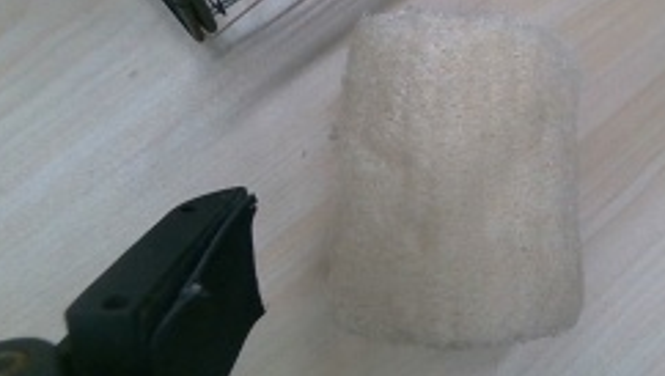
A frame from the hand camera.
[request] Does the spot at pixel 512,303 appear closer to the camera than the spot at pixel 42,231 in this picture? Yes or no?
[reply] Yes
[request] Depth of the spot at pixel 125,220 from the viewer in inches?
[reply] 7.3 in
[request] I'd like the distance from the camera to the spot at pixel 81,330. In inches, please.
[reply] 2.7 in
[request] Does the spot at pixel 410,133 lie farther from the camera than the spot at pixel 166,146? Yes or no?
[reply] No
[request] What's the z-distance of the spot at pixel 630,270 from the camera in inches?
[reply] 7.7 in
